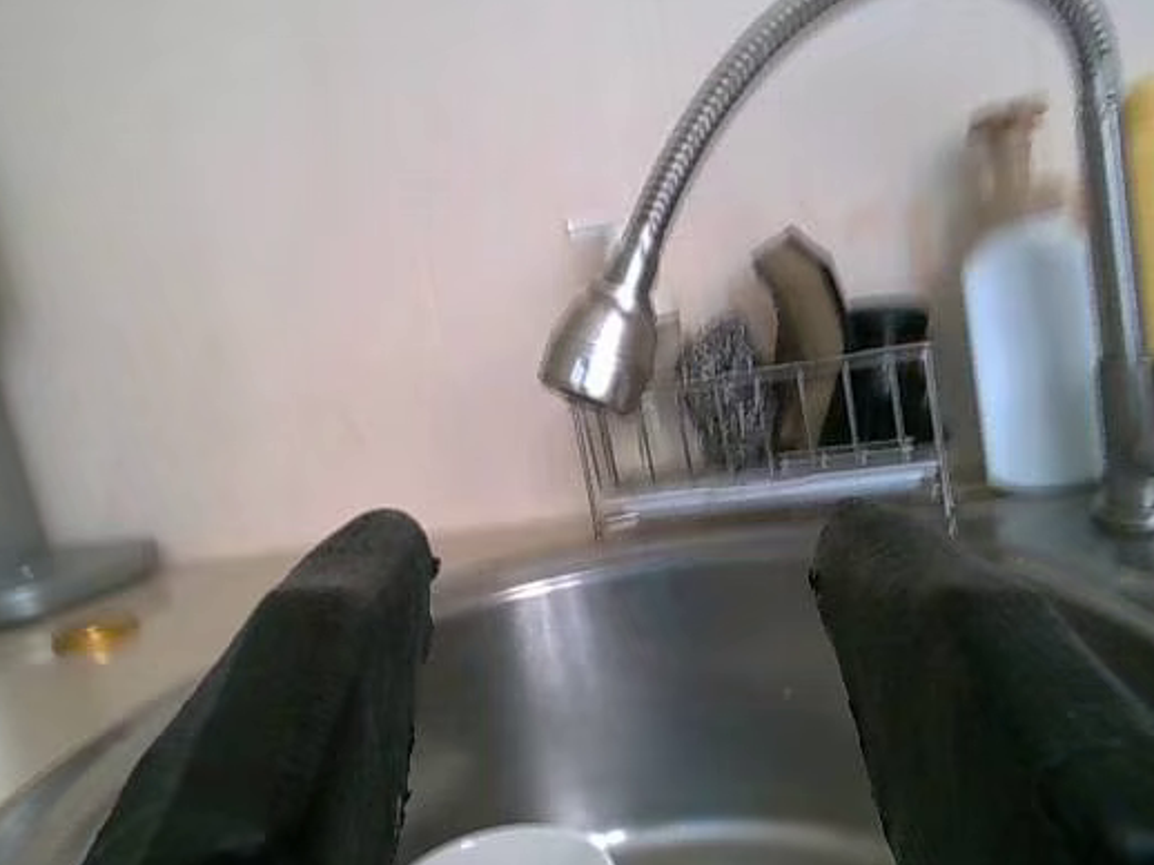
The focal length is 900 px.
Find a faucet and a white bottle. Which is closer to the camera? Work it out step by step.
Faucet: pixel (598, 362), depth ≈ 33.5 cm
White bottle: pixel (1032, 335), depth ≈ 43.8 cm
Depths: 33.5 < 43.8
Answer: faucet
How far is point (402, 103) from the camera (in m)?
0.610
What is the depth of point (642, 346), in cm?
33.9
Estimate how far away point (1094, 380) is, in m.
0.395
